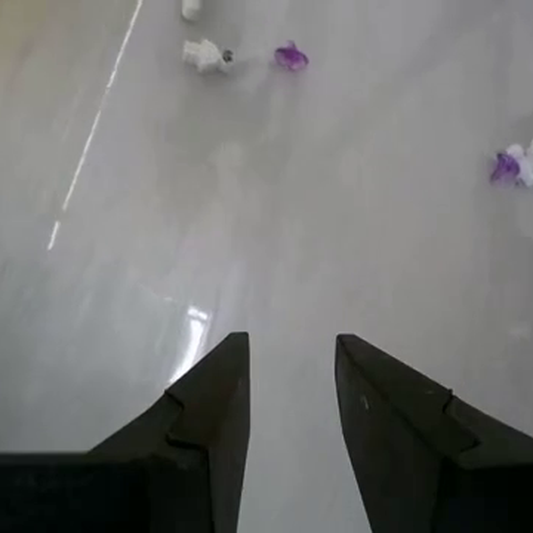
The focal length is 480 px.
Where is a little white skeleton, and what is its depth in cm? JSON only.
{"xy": [212, 59], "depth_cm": 30.3}
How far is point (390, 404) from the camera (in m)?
0.074
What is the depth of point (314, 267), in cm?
30.3
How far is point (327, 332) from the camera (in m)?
0.297
